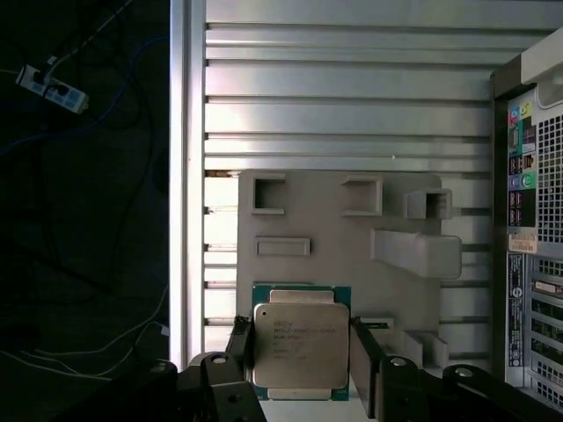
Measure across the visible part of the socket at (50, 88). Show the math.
True size ≈ 24.9 cm
Endpoints: (19, 73), (86, 106)
Size in pixels = √((86 − 19)² + (106 − 73)²) = 75 px
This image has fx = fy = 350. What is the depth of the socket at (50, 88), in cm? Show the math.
Distance from the camera = focal length × true size ÷ size in pixels = 350 × 24.9 ÷ 75 = 116.2 cm
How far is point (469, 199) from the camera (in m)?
0.377
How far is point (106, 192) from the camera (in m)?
1.185
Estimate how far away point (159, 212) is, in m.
1.190
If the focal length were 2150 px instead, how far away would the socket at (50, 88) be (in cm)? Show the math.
Distance from the camera = focal length × true size ÷ size in pixels = 2150 × 24.9 ÷ 75 = 713.8 cm
